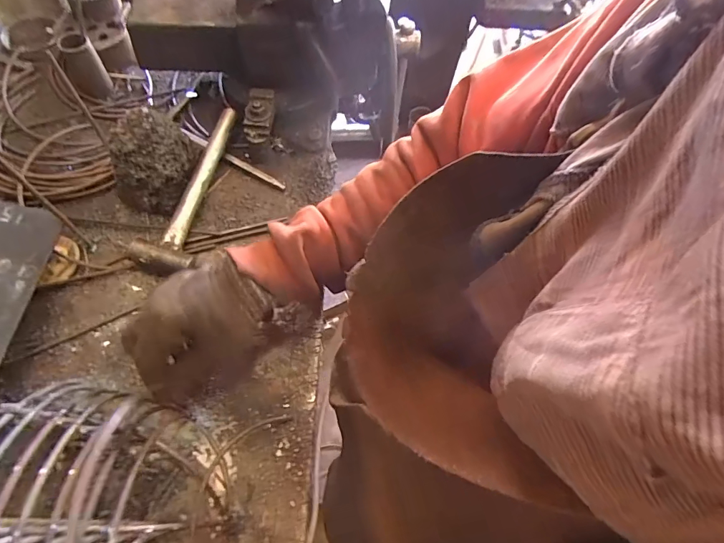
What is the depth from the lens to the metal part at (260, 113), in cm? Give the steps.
Edges: (263, 88), (255, 144)
Real size across the view ≈ 7.6 cm
Size in pixels = sqrt((263 - 255)^2 + (144 - 88)^2) = 57 px
Focal length ≈ 400 px
Depth = focal length * real size / size in pixels = 400 * 7.6 / 57 = 53.3 cm
